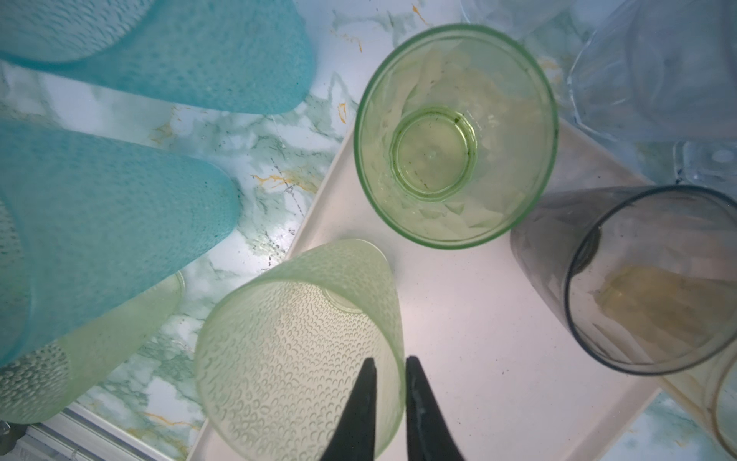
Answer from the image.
[request] If the tray located at [531, 402] slid sideways at a constant speed, which way, right or left, would get it out of the photo sooner?
[reply] right
[request] Which side edge of the image, right or left, would the tray located at [531, 402] reach first if pushed sideways along the shortest route out?
[reply] right
[request] In the picture, is moving to the teal dimpled tumbler located at [113, 212] from the centre a move away from or towards the right edge?
[reply] away from
